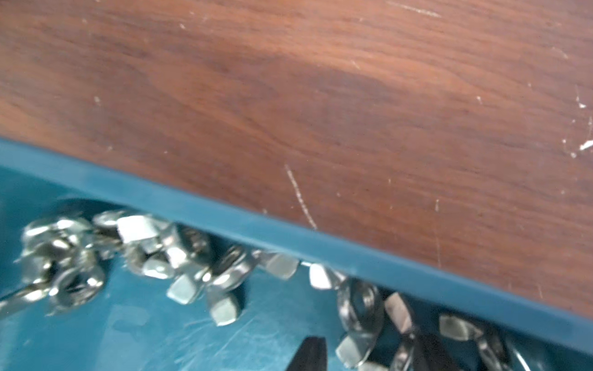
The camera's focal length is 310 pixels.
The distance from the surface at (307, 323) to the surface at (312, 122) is 0.078 m.
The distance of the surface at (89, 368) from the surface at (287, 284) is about 0.087 m.
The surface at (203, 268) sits 0.126 m from the camera.
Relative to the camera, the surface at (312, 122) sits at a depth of 0.138 m.
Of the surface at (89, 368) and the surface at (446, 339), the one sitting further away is the surface at (89, 368).
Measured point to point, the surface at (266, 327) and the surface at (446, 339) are 0.070 m apart.
